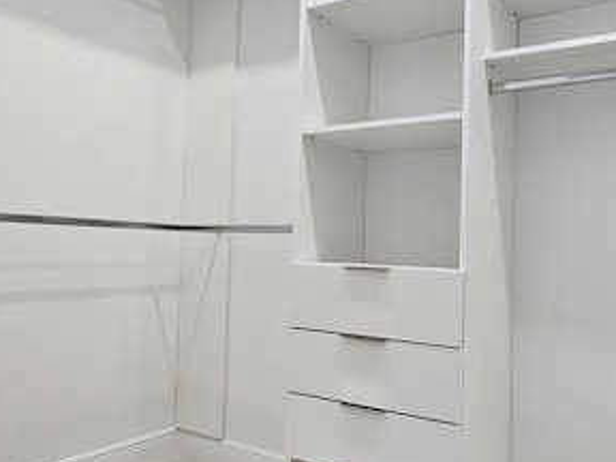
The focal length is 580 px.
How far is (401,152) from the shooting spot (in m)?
2.00

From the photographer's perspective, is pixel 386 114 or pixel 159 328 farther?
pixel 159 328

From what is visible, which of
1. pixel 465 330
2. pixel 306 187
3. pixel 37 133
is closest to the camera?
pixel 465 330

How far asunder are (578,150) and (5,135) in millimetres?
1905

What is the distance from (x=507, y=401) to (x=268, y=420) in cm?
103

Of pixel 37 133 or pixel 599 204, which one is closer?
pixel 599 204

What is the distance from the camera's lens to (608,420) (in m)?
1.56

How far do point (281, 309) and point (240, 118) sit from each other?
0.82m

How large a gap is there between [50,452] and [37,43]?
1.49 m

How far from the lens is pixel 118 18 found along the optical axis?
2483 millimetres

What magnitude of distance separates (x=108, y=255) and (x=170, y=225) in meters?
0.31

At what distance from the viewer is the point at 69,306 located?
7.73 feet

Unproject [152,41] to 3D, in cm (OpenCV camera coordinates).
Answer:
(-63, -81, 261)

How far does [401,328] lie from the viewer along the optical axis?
1.53 m

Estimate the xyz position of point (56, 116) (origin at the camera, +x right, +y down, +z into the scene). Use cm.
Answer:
(-90, -42, 230)

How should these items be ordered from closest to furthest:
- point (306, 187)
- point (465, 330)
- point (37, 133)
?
1. point (465, 330)
2. point (306, 187)
3. point (37, 133)

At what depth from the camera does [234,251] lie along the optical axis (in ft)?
8.29

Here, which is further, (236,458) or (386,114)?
(236,458)

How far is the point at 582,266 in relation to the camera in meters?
1.62

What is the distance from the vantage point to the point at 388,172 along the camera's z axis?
2.03 metres

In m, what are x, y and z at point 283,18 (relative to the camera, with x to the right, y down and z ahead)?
(-0.08, -0.86, 2.41)

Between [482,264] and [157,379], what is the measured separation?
65.4 inches

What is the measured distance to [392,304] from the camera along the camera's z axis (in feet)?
5.09
